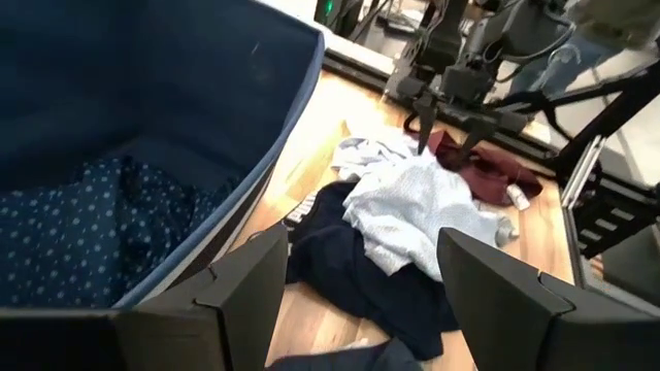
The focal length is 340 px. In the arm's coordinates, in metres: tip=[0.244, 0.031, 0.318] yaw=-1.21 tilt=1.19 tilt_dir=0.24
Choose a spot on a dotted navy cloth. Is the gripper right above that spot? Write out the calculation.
Dotted navy cloth: at (72, 221)
Where the gripper would land: below the image
Error right in the image ≈ -0.216 m
Error up in the image ≈ 0.154 m
Image right, in the arm's axes = (cos(yaw), sin(yaw)) = (cos(-1.21), sin(-1.21)) = (0.353, -0.936)
Image up, in the arm's axes = (-sin(yaw), cos(yaw)) = (0.936, 0.353)
Move = error right · image right + error up · image up = -0.216 · (0.353, -0.936) + 0.154 · (0.936, 0.353) = (0.068, 0.257) m
Goal = tip + move = (0.244, 0.031) + (0.068, 0.257) = (0.312, 0.288) m
Distance to move = √(0.068² + 0.257²) = 0.266 m
Lined up (within 0.02 m)? 0.266 ≥ 0.02, so no
